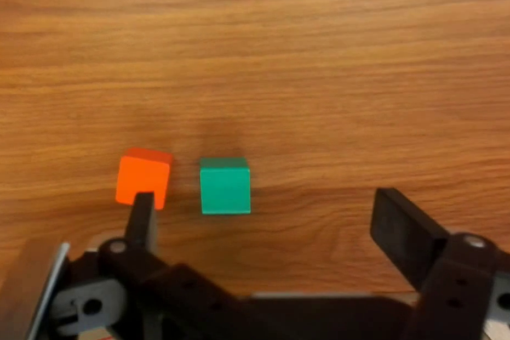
- How wide is the green block, for grasping purposes?
- 1.2 in
- How far does the green block lie from the point of view of this shot?
- 9.7 in
